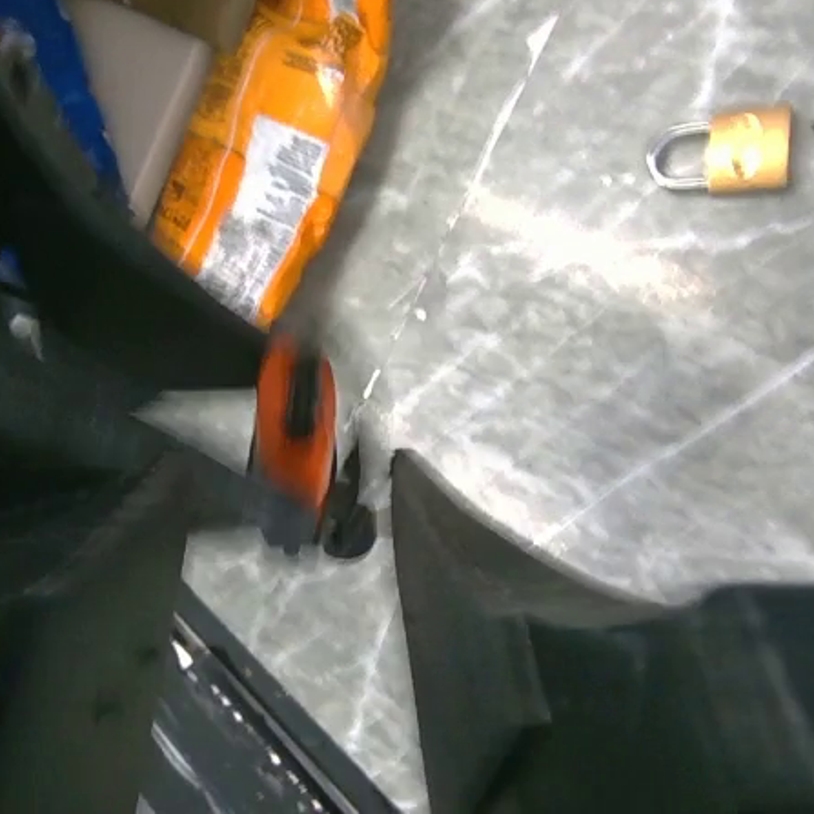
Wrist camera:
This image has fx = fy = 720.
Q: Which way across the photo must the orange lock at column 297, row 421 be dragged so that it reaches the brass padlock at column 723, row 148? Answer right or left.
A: Right
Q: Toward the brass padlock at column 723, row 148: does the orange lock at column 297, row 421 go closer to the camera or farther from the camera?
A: Farther
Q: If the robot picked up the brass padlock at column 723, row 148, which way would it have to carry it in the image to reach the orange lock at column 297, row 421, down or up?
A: Down
